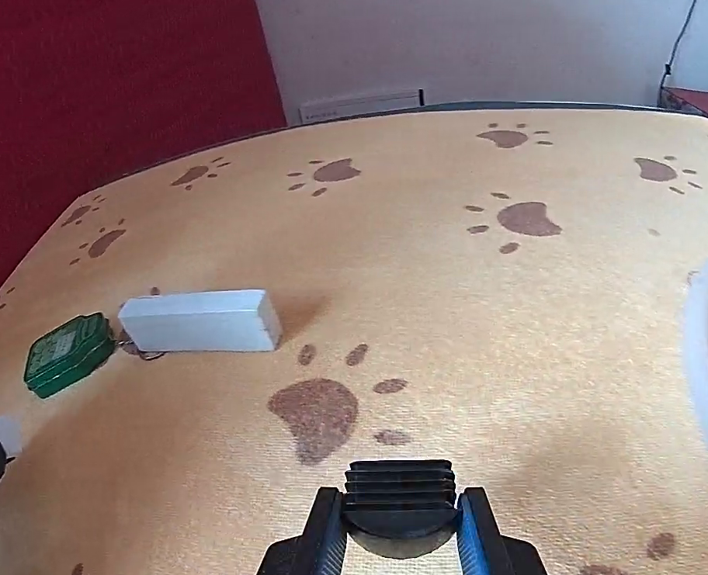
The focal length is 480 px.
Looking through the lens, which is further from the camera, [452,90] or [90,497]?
[452,90]

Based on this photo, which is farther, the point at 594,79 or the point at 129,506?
the point at 594,79

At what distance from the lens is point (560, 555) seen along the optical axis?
0.427 feet

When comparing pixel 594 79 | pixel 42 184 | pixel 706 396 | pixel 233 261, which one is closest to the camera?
pixel 706 396

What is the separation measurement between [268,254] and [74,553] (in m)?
0.209

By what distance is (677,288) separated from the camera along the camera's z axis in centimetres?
21.5

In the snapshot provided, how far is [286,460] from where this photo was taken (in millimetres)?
185

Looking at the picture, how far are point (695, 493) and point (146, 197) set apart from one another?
504 mm

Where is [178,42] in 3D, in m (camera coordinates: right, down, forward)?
(-0.373, -0.530, 0.870)

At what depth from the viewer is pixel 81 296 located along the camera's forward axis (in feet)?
1.113

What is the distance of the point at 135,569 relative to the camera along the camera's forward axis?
15.6 centimetres

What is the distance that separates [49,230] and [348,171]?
0.386 metres

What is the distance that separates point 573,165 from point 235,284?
0.260 metres

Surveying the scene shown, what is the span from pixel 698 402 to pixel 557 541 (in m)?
0.070

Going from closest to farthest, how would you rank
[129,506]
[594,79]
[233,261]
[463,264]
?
[129,506] → [463,264] → [233,261] → [594,79]

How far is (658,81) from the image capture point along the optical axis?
1228 mm

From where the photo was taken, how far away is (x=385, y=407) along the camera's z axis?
195mm

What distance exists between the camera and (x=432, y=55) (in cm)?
137.4

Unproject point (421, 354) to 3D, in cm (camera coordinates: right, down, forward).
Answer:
(3.0, 3.0, 21.4)

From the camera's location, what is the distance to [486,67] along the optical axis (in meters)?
1.363

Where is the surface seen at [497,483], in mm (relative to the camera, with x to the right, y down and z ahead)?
(52, 70, 157)

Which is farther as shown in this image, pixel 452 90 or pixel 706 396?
pixel 452 90

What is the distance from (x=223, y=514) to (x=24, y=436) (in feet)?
0.535
